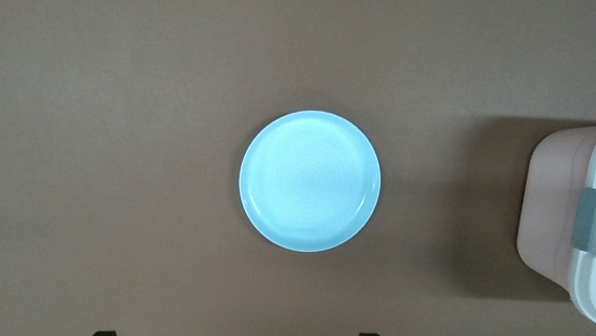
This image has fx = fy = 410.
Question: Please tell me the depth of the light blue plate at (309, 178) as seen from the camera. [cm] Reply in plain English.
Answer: The light blue plate at (309, 178) lies at roughly 55 centimeters from the camera.

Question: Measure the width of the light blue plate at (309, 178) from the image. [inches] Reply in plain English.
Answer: The light blue plate at (309, 178) is roughly 7 inches across.

